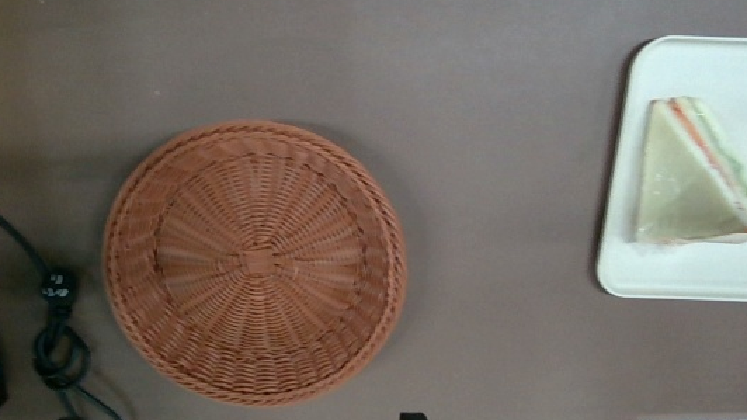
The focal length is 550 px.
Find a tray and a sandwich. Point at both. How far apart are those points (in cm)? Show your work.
Tray: at (690, 273), depth ≈ 57.4 cm
Sandwich: at (695, 172), depth ≈ 54.5 cm
Gap across the image ≈ 10.6 cm
Depth gap = 57.4 − 54.5 = 2.9 cm
Straight-line distance = √(gap across the image² + depth gap²) = √(10.6² + 2.9²) = 11.0 cm
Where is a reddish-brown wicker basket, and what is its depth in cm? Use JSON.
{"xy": [254, 261], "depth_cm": 56.7}
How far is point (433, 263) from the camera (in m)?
0.58
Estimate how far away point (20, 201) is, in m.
0.57
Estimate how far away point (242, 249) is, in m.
0.56
